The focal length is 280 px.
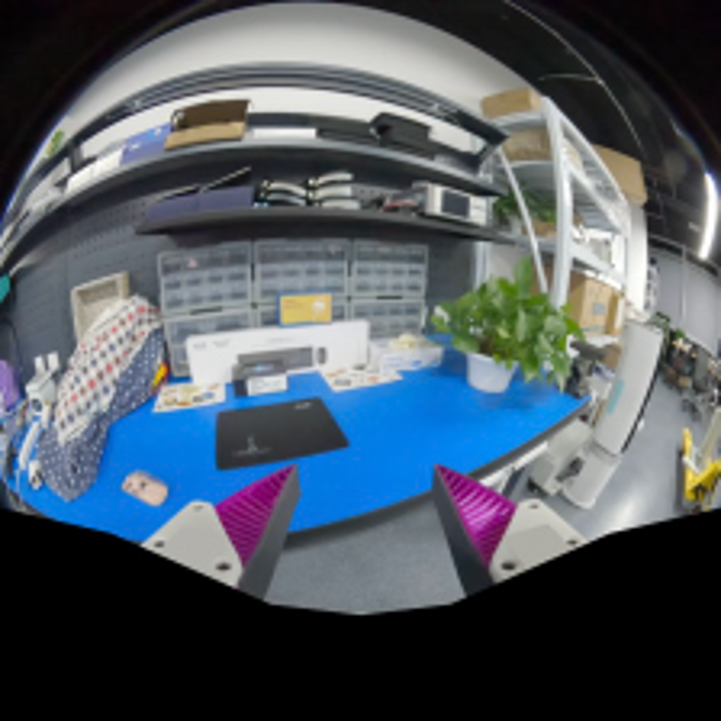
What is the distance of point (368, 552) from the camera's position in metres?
1.01

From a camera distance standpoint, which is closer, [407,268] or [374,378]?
[374,378]

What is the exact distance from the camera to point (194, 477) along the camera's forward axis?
0.40 m

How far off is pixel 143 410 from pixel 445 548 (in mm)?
1267

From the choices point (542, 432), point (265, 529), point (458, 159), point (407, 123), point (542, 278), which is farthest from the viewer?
point (458, 159)

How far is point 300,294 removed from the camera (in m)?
0.81

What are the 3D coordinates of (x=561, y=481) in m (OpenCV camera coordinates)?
(1.160, 0.704, 1.194)

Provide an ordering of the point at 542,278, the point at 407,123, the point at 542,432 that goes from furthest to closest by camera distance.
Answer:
the point at 542,278, the point at 407,123, the point at 542,432

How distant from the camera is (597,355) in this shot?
0.65 meters

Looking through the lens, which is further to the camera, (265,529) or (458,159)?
(458,159)

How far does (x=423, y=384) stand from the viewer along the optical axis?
0.78 metres

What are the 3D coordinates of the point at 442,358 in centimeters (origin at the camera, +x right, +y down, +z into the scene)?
(28.9, -0.3, 97.4)

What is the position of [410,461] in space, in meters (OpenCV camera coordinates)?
(0.089, 0.185, 0.483)

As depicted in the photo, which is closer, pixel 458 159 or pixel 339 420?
pixel 339 420

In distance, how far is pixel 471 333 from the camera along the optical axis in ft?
2.35

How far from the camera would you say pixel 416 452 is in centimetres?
50.8

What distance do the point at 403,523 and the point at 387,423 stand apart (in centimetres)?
86.5

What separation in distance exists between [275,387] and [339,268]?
1.312ft

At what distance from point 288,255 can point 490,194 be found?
0.86m

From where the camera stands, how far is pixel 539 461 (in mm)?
1208

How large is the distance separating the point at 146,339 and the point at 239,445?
455 mm

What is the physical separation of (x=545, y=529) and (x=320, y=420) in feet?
1.84

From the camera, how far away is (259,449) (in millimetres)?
499
